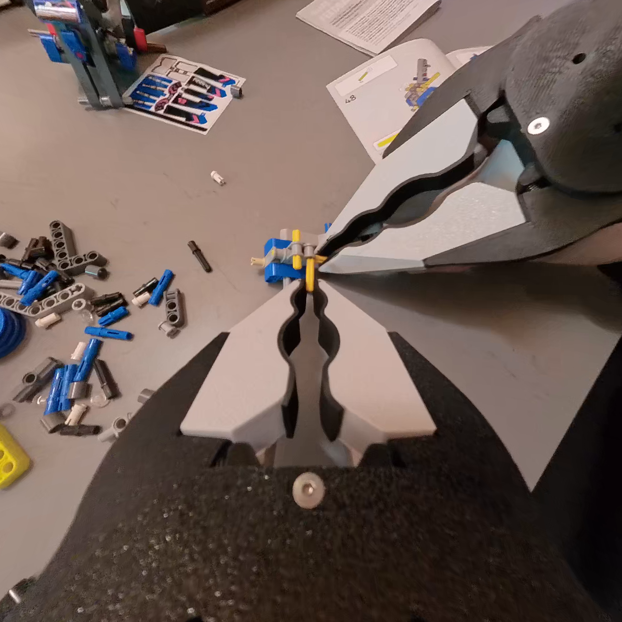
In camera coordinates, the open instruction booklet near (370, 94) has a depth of 23 centimetres.
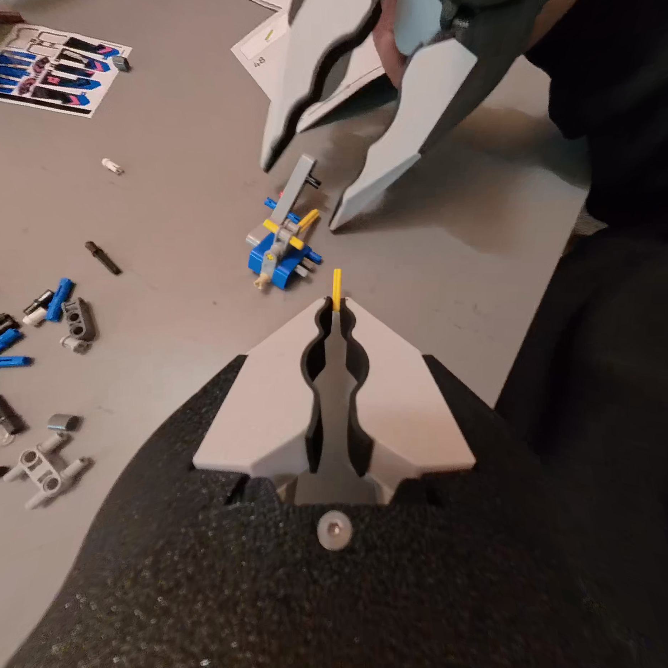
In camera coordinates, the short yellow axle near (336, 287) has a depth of 15 centimetres.
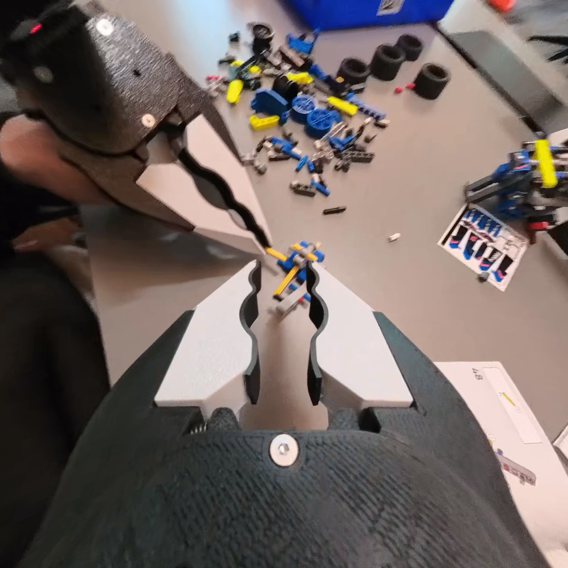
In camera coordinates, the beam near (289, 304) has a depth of 20 centimetres.
